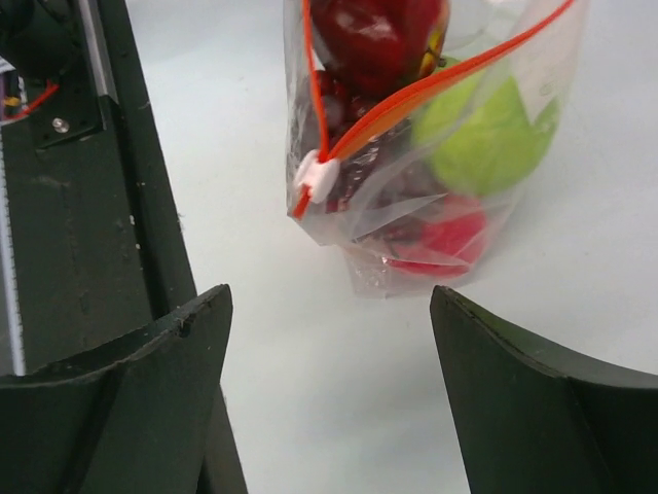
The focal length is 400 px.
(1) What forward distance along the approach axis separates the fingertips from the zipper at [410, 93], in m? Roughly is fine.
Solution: 0.05 meters
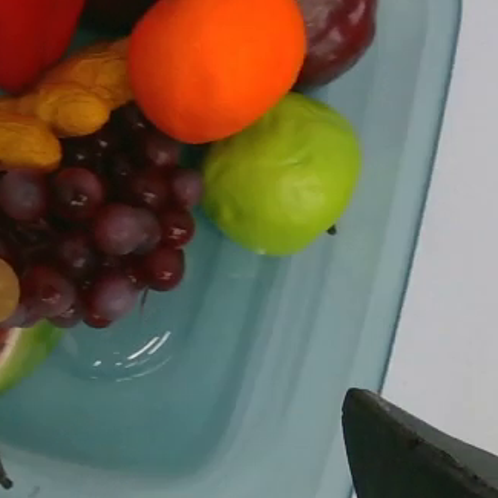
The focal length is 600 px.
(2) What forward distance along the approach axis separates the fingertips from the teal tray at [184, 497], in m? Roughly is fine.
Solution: 0.05 meters
